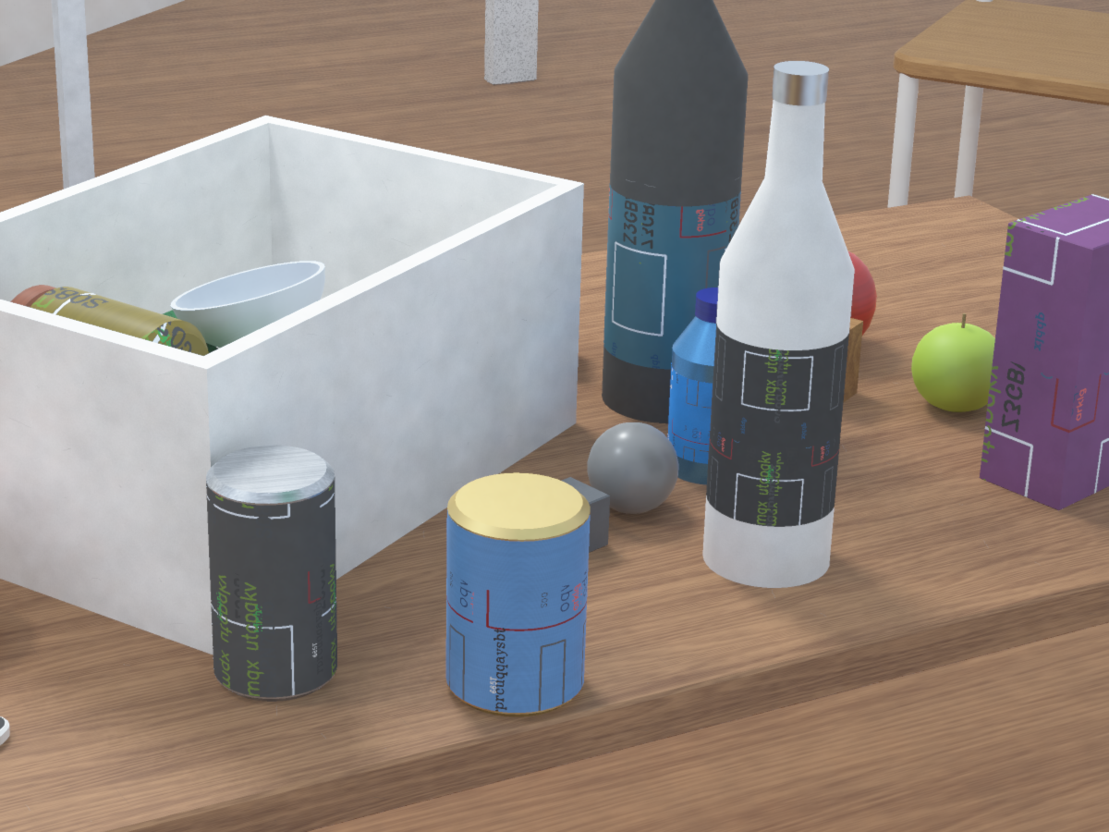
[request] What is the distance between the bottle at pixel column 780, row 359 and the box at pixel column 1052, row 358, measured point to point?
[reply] approx 0.7 feet
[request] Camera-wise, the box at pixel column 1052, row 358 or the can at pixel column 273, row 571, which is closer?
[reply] The can is in front.
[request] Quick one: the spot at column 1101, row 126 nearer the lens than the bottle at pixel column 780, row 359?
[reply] no
